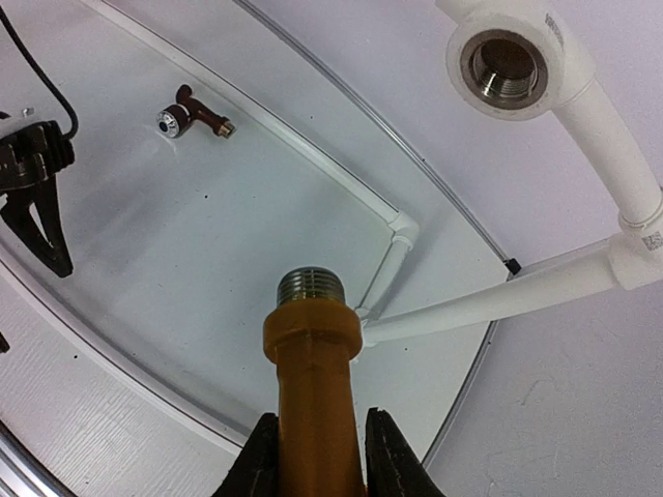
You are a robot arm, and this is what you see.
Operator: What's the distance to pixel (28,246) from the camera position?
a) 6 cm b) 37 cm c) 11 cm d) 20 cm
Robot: d
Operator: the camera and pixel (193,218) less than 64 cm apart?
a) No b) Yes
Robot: b
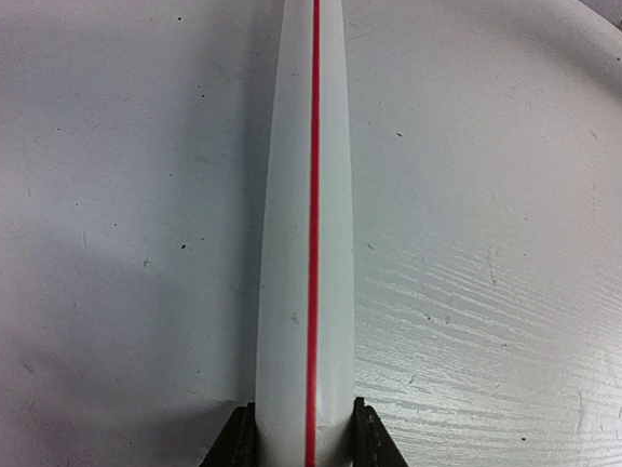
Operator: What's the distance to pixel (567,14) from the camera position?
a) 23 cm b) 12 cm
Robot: a
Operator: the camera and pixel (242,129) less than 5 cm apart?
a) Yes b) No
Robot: b
